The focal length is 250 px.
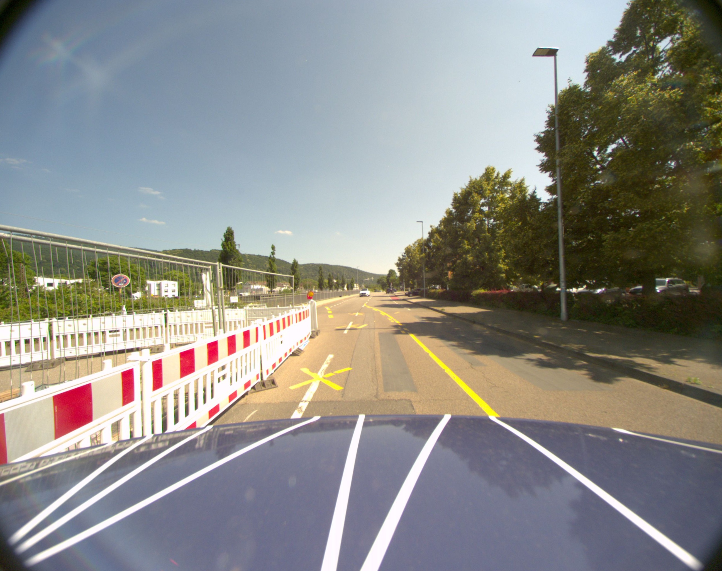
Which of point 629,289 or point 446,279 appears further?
point 446,279

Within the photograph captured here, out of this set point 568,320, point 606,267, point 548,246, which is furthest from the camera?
point 548,246

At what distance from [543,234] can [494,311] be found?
532cm

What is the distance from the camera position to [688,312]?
19.4 ft

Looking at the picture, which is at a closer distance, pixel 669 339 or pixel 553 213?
pixel 669 339

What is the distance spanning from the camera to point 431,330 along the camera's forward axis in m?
10.00

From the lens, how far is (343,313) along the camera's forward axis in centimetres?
1750

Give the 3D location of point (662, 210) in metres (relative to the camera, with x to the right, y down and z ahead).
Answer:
(7.59, -1.98, 6.41)

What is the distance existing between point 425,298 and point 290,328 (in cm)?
2742

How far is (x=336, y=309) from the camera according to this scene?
2169cm

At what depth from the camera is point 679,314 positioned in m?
6.17

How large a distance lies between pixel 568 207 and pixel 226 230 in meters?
18.8

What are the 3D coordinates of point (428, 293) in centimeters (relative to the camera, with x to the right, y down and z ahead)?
(837, 67, 3189)

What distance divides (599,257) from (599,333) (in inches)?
113

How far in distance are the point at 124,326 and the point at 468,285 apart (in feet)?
78.5

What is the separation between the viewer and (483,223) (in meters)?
20.8

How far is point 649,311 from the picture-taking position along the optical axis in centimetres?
686

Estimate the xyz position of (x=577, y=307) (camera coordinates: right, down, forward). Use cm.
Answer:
(776, 69, 917)

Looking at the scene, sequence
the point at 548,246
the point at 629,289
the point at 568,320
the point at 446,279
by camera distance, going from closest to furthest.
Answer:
the point at 568,320, the point at 548,246, the point at 629,289, the point at 446,279

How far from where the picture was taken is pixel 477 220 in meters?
21.4

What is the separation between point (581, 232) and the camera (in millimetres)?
10033

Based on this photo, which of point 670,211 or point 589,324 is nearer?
point 670,211

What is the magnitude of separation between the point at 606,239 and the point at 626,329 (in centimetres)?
274
